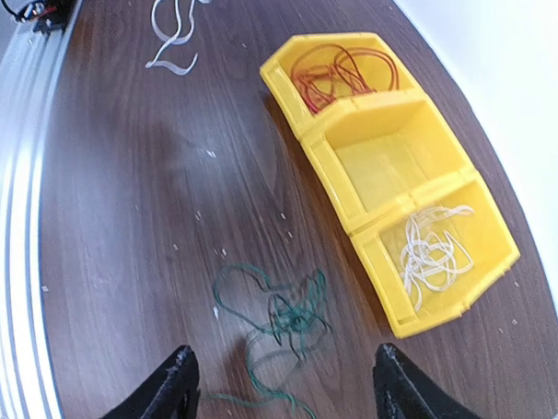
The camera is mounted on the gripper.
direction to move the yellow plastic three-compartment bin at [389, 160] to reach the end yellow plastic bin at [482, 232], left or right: right
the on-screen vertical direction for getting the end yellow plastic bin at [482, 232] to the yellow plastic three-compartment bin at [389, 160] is up
